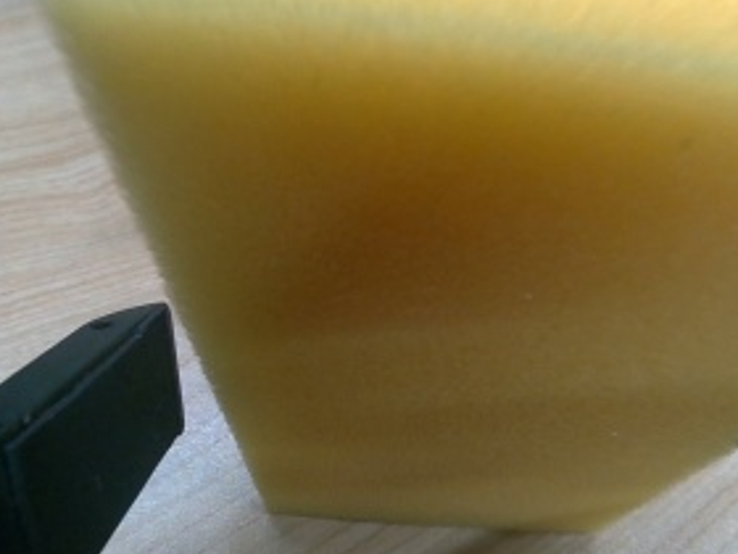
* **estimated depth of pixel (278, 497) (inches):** 4
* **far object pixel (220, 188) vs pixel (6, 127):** pixel (6, 127)
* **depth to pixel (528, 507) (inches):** 4
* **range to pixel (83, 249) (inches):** 6
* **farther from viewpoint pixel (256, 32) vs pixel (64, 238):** pixel (64, 238)
